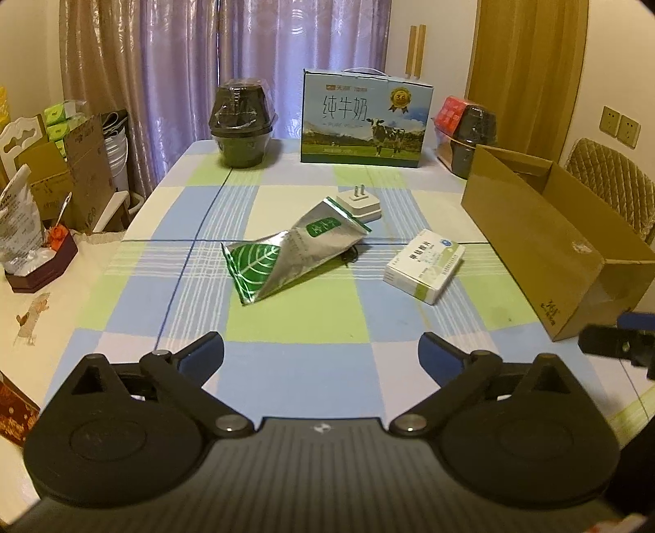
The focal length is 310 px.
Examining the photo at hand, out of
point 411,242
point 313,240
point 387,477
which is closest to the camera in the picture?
point 387,477

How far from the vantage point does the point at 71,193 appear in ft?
2.60

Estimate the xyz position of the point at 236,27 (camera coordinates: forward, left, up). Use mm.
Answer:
(1094, 404, 1104)

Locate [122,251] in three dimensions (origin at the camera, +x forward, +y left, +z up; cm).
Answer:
(38.0, 29.2, 1.5)

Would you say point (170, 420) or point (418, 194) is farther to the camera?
point (418, 194)

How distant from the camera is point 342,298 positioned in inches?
13.54

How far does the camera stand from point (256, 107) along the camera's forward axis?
52.1 centimetres

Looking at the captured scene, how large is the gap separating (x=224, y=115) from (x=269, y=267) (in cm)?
35.1

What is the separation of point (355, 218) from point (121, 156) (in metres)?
1.35

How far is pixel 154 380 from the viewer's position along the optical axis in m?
0.07

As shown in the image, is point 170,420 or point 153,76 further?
point 153,76

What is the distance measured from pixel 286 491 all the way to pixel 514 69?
3.391 feet

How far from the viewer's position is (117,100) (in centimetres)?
120.6

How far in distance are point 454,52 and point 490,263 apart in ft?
2.36

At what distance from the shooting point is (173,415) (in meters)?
0.06

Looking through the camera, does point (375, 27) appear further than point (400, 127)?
Yes

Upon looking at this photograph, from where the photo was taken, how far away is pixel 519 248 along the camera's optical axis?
0.37 meters

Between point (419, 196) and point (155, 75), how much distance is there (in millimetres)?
1434

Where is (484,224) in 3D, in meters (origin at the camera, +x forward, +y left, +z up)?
(0.466, -0.276, 0.063)

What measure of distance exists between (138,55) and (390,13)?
4.113 feet

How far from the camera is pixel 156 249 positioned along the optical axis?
388 mm

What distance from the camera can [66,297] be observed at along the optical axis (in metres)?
0.62

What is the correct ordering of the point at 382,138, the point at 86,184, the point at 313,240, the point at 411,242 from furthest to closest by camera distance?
the point at 86,184 → the point at 382,138 → the point at 411,242 → the point at 313,240
